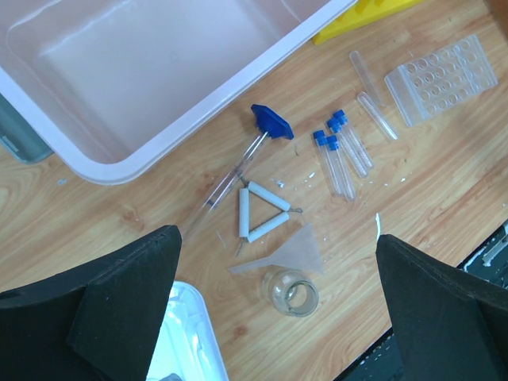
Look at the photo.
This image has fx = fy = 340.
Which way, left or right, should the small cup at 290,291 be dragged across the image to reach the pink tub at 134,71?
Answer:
Left.
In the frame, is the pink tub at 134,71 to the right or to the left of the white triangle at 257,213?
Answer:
Left.
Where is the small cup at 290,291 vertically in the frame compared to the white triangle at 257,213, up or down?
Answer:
Down.
